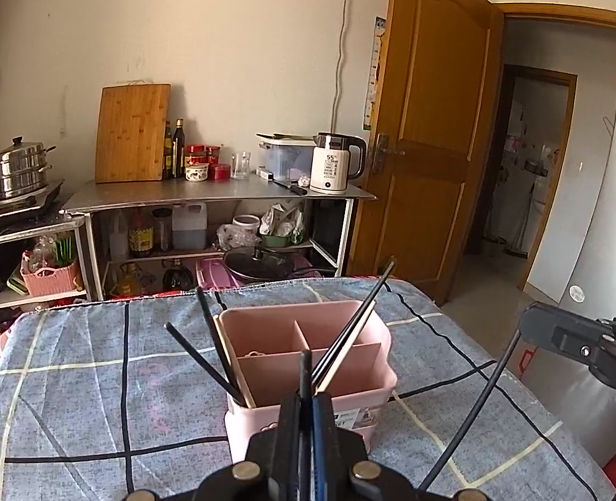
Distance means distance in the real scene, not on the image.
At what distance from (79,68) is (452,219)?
2032mm

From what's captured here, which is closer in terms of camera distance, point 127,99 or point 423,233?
point 127,99

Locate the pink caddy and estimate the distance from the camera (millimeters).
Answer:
(271, 379), 281 millimeters

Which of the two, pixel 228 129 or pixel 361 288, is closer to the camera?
pixel 361 288

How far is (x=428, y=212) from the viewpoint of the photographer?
5.673ft

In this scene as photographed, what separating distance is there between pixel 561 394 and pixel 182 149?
5.738 ft

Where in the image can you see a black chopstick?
(305, 487)

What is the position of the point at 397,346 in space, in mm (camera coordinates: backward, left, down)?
(-500, -138, 144)

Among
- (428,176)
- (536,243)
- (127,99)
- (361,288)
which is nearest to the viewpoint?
(361,288)

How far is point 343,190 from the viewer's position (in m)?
1.356

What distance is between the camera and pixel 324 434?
0.283ft

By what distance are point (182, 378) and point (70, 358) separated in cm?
18.0

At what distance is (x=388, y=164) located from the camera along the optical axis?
1.506 metres

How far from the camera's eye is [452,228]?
185.4 centimetres

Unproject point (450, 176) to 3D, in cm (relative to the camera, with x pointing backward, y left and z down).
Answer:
(-168.6, -74.6, -41.8)

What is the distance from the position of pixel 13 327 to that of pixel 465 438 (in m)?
0.703

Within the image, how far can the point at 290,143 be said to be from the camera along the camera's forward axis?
55.17 inches

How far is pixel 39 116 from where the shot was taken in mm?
1086

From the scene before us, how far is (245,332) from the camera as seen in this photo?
310mm

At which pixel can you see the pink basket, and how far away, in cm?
(363, 376), 31.6 cm
